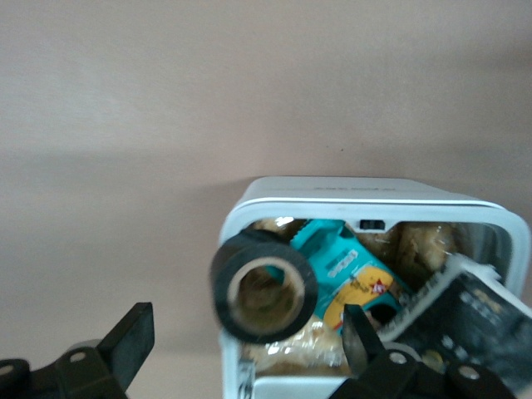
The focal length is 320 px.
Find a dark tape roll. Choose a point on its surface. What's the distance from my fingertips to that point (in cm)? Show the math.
Where the fingertips would meet: at (248, 324), depth ≈ 16.4 cm
Dark tape roll: at (264, 313), depth ≈ 15.4 cm
Ahead = object depth - fingertip depth = 15.4 - 16.4 = -1.0 cm
Right of the fingertips ≈ 0.8 cm
Down from the fingertips ≈ -0.9 cm
Distance = √(ahead² + right² + down²) = √((-1.0)² + 0.8² + (-0.9)²) = 1.6 cm
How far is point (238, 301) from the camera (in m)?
0.147
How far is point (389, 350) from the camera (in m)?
0.110
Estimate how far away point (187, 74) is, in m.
0.255
